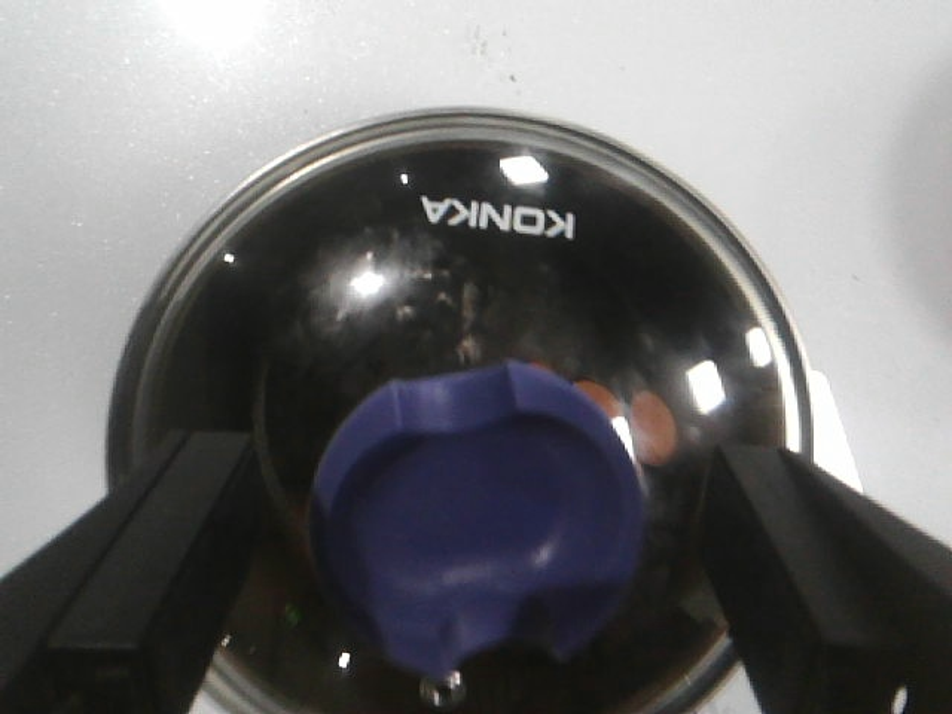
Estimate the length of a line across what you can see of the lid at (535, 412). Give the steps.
Physical span ≈ 17.1 cm
Endpoints: (112, 412), (808, 412)
Span in the image = 808 − 112 = 696 px
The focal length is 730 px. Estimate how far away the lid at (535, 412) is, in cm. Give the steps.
Depth = focal length × physical span / span in the image = 730 × 17.1 / 696 = 17.9 cm
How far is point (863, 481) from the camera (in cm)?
27.6
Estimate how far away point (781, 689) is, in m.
0.08
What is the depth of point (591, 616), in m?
0.14
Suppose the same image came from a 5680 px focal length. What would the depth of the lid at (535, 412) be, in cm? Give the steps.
Depth = focal length × physical span / span in the image = 5680 × 17.1 / 696 = 139.6 cm
